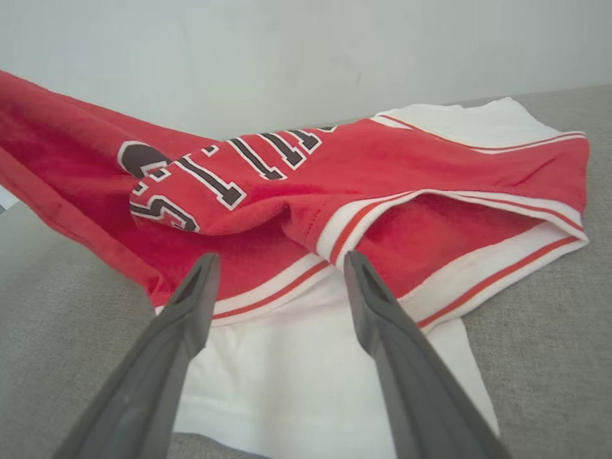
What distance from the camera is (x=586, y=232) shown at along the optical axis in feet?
0.53

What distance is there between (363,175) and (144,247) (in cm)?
14.9

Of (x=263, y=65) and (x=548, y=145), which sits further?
(x=263, y=65)

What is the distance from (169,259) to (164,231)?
0.061 feet

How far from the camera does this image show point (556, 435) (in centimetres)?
10.4

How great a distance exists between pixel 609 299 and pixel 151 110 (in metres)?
0.74

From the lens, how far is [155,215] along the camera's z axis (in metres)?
0.18

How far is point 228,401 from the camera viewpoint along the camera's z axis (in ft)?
0.46

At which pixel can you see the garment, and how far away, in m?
[368, 165], 0.210 m

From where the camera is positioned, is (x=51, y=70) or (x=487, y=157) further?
(x=51, y=70)

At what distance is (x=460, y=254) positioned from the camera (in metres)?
0.16

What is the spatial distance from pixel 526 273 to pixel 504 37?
429 mm

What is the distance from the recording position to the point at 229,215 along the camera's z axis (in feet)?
0.57

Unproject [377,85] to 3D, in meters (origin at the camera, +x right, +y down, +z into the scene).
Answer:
(0.113, -0.227, 0.513)

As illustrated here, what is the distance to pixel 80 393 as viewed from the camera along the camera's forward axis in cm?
16.7

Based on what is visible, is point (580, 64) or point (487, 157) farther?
point (580, 64)

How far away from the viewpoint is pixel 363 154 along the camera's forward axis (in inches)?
8.54

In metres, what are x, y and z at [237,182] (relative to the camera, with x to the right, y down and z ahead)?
(-0.041, -0.028, 0.185)
